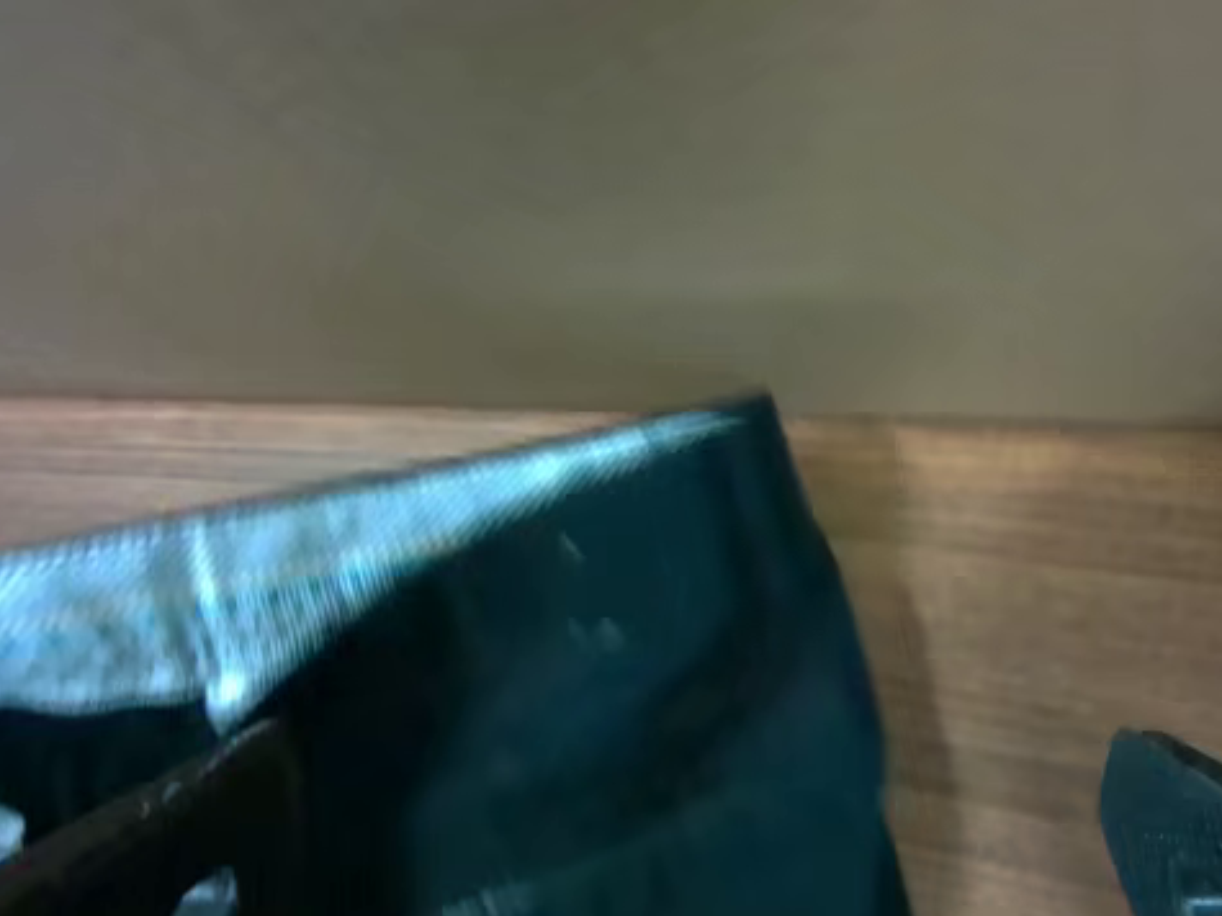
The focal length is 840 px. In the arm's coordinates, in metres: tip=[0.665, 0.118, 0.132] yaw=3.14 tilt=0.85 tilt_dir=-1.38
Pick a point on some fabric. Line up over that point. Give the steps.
Fabric: at (533, 629)
Where the gripper would land: (836, 794)
Gap right in the picture ≈ -0.088 m
Gap up in the picture ≈ 0.047 m
Picture right, in the arm's axes = (cos(yaw), sin(yaw)) = (cos(3.14), sin(3.14)) = (-1.000, 0.002)
Picture up, in the arm's axes = (-sin(yaw), cos(yaw)) = (-0.002, -1.000)
Move = gap right × picture right + gap up × picture up = -0.088 × (-1.000, 0.002) + 0.047 × (-0.002, -1.000) = (0.088, -0.047) m
Target = tip + move = (0.665, 0.118) + (0.088, -0.047) = (0.753, 0.071) m
Length of the move = √(0.088² + (-0.047)²) = 0.100 m
Lined up before moving (within 0.02 m)? 0.100 ≥ 0.02, so no
